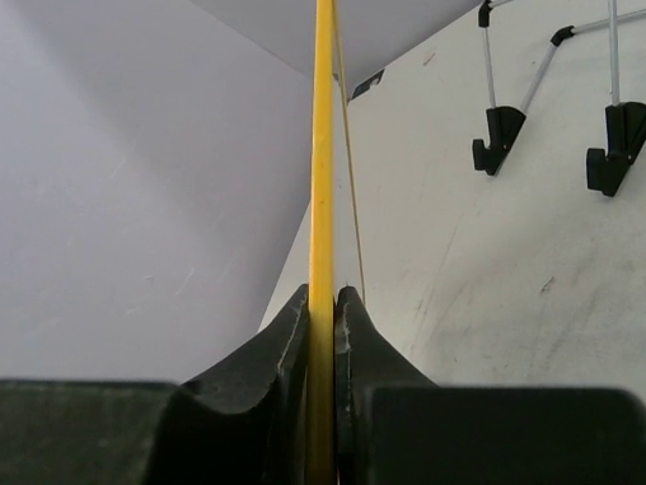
Relative to the camera, is the yellow strip at 323,121 farther off than the surface at 609,295?
(A) Yes
(B) No
Answer:
(B) No
Is the surface at 641,318 less than 200 millimetres away from where the picture was taken?
(A) No
(B) Yes
Answer:
(A) No
Can you tell how far the surface at 509,103 is from the camera?
(A) 192 millimetres
(B) 320 millimetres
(C) 115 millimetres
(D) 534 millimetres
Answer:
(D) 534 millimetres
What's the distance to the surface at 492,323 from the camera position?
(A) 200 millimetres
(B) 876 millimetres
(C) 1836 millimetres
(D) 418 millimetres
Answer:
(D) 418 millimetres
